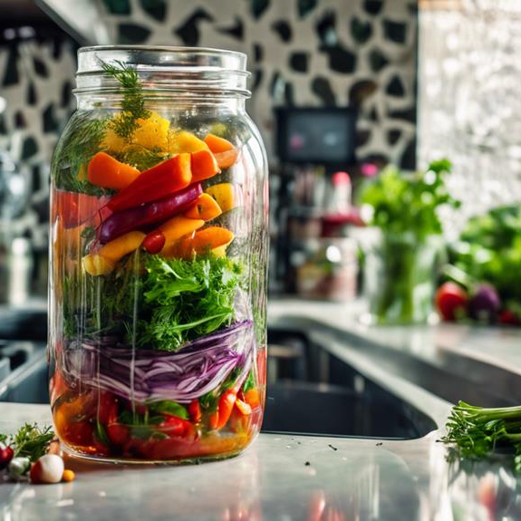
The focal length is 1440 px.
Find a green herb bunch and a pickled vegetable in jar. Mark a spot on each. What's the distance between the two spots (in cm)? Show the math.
Green herb bunch: pixel (410, 200), depth ~ 150.0 cm
Pickled vegetable in jar: pixel (159, 257), depth ~ 75.8 cm
Offset across the image ~ 27.3 cm
Depth offset = 150.0 - 75.8 = 74.2 cm
Distance = sqrt(offset across the image**2 + depth offset**2) = sqrt(27.3**2 + 74.2**2) = 79.1 cm
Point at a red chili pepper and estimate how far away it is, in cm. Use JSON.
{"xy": [154, 183], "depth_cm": 75.8}
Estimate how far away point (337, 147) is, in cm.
191.1
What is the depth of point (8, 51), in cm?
191.5
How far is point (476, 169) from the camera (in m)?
1.956
